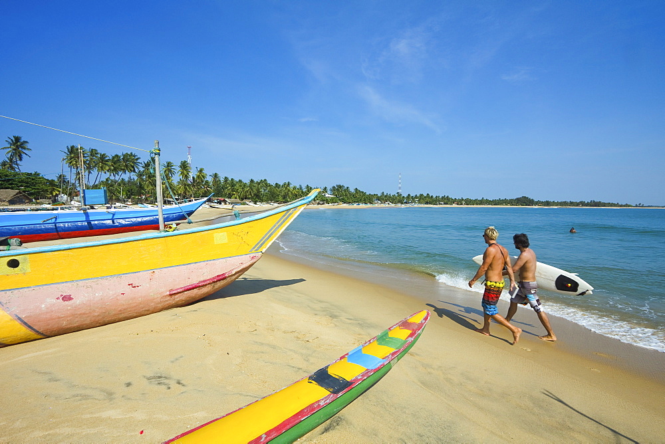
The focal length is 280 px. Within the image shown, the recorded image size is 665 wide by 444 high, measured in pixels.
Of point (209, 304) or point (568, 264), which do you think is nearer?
point (209, 304)

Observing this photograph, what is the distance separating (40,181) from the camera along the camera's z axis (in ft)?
159

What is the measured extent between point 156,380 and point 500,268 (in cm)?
498

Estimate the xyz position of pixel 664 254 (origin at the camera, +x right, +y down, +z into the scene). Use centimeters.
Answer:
(1869, 185, 1573)

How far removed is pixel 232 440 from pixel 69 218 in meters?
15.5

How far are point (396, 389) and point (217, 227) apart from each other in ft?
12.8

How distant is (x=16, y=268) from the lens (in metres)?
3.57

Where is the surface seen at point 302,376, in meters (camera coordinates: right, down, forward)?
(-0.34, 1.79, 3.24)

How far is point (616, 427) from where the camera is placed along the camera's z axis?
3.06 m

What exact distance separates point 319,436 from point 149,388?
1.79 meters

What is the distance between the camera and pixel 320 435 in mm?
2434

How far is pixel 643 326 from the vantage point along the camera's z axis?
594 centimetres

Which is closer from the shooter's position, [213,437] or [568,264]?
[213,437]

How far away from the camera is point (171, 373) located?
3094mm

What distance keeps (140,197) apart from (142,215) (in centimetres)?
5641

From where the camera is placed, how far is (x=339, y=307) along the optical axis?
6.27 m

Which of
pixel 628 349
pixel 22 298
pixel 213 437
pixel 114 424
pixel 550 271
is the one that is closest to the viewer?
pixel 213 437

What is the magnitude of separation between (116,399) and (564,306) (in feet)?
29.8

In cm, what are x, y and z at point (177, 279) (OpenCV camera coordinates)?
(-263, 98, 474)

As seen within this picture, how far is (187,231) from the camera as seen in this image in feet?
15.7

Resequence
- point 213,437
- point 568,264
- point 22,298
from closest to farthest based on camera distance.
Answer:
point 213,437, point 22,298, point 568,264

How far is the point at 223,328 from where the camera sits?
14.1ft
